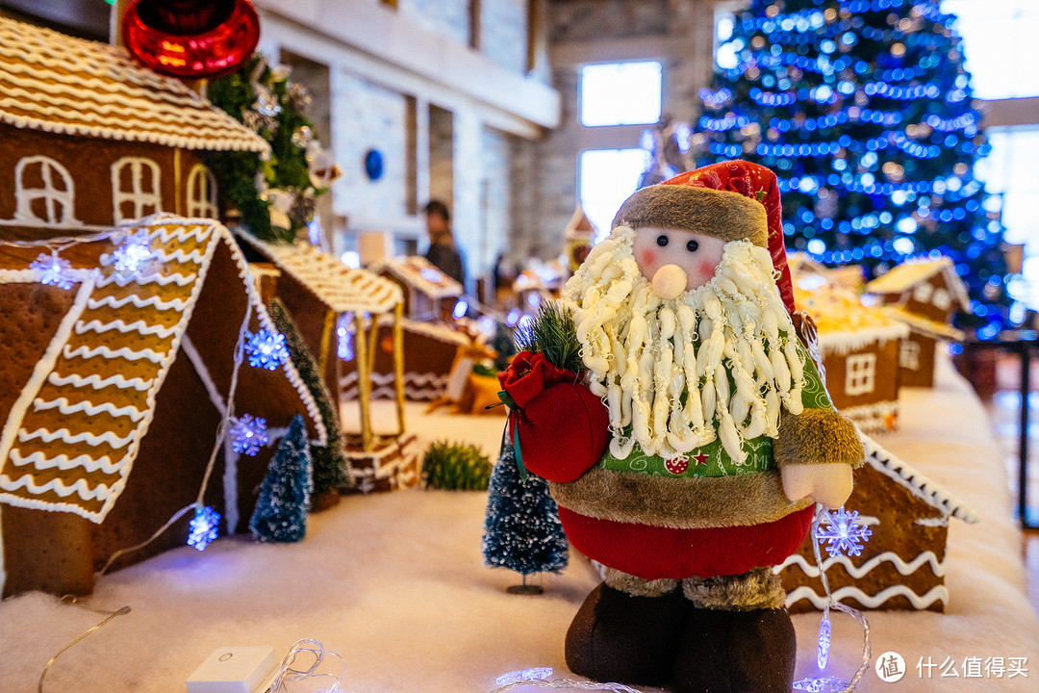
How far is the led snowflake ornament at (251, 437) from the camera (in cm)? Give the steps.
Opposite edges: (248, 414), (249, 455)
True span ≈ 12.5 cm
Span in the image = √((249 - 248)² + (455 - 414)²) = 41 px
Focal length ≈ 740 px
Distance = focal length × true span / span in the image = 740 × 12.5 / 41 = 225.6 cm
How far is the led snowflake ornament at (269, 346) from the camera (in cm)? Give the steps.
Opposite edges: (244, 348), (287, 348)
True span ≈ 11.9 cm
Span in the image = 287 - 244 = 43 px
Distance = focal length × true span / span in the image = 740 × 11.9 / 43 = 204.8 cm
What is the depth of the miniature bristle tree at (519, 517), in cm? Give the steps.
Opposite edges: (512, 443), (512, 570)
True span ≈ 31.8 cm
Span in the image = 570 - 443 = 127 px
Distance = focal length × true span / span in the image = 740 × 31.8 / 127 = 185.3 cm
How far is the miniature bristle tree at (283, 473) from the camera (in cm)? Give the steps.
Opposite edges: (297, 414), (275, 542)
True span ≈ 38.4 cm
Span in the image = √((297 - 275)² + (542 - 414)²) = 130 px
Distance = focal length × true span / span in the image = 740 × 38.4 / 130 = 218.6 cm
